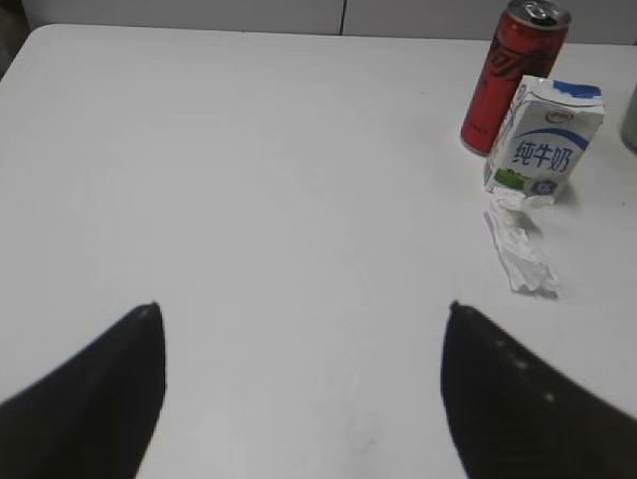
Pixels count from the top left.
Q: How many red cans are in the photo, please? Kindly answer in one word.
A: One
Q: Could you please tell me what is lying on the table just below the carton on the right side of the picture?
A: It is a crumpled strip of white tissue.
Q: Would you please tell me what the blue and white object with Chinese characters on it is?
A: A milk carton
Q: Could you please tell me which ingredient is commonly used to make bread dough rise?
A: Yeast
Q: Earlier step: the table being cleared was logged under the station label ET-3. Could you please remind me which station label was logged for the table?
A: ET-3
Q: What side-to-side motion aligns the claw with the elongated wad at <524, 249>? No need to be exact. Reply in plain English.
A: I'd say 189 millimetres right.
